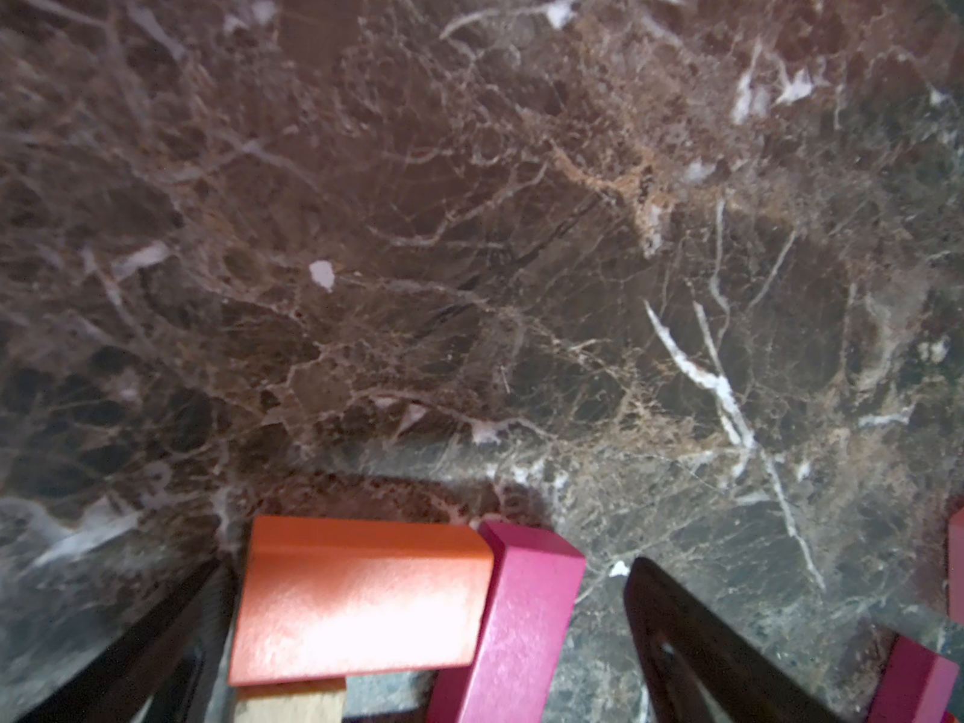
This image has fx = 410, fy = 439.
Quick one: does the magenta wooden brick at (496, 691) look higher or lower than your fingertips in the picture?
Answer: In the picture, the magenta wooden brick at (496, 691) appears lower than the fingertips.
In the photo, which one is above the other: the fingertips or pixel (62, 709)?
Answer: In the photo, the fingertips are above pixel (62, 709).
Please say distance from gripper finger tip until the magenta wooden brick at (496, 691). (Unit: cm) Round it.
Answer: My estimate: 4 cm.
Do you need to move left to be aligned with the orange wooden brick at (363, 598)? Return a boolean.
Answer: True
